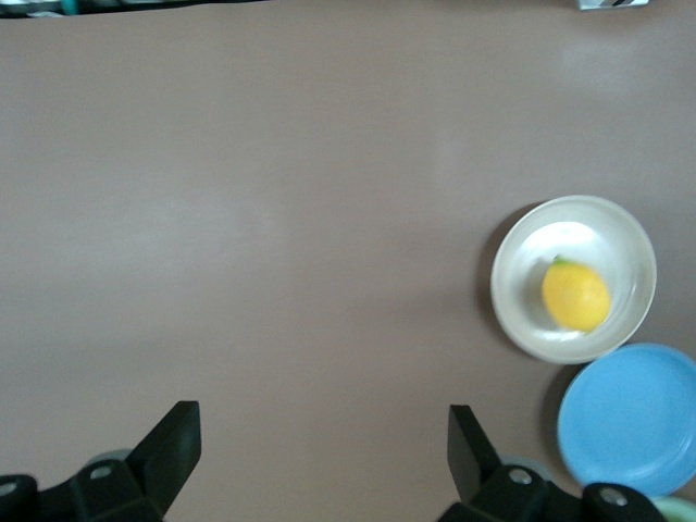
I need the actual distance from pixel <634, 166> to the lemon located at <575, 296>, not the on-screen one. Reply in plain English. 19.1 centimeters or so.
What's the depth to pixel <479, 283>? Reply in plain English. Estimated at 51.5 centimeters.
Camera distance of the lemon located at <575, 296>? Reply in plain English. About 45.9 centimeters from the camera.
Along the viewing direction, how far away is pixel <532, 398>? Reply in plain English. Approximately 52.6 centimeters.
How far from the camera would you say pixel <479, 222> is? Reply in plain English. The depth is 51.0 centimeters.
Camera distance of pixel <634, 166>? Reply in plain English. Roughly 51.0 centimeters.
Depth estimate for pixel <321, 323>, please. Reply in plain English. 51.2 centimeters, roughly.
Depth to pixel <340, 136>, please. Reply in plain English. Close to 49.8 centimeters.
